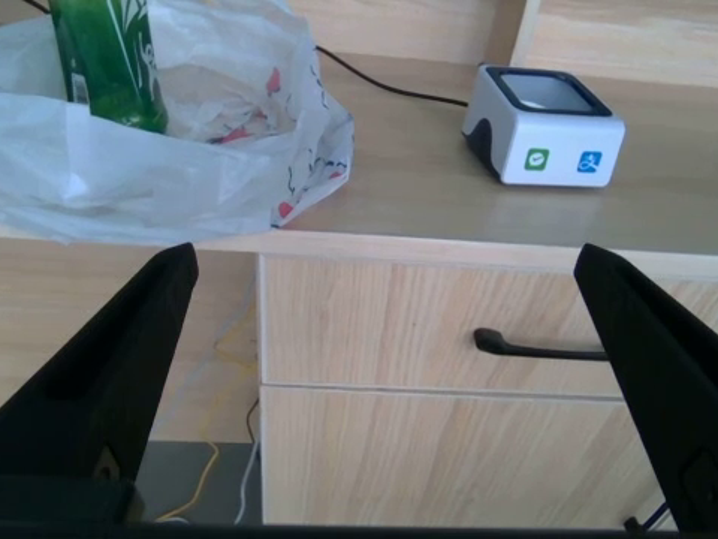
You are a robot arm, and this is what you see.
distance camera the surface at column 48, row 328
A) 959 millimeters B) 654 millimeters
A
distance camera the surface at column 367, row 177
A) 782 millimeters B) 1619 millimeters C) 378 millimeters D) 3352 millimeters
C
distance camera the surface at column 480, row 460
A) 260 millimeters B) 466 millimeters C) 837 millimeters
B
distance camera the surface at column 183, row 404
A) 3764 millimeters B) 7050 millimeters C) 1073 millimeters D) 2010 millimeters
C
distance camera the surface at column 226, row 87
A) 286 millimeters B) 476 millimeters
B
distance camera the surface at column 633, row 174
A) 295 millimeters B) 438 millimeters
B
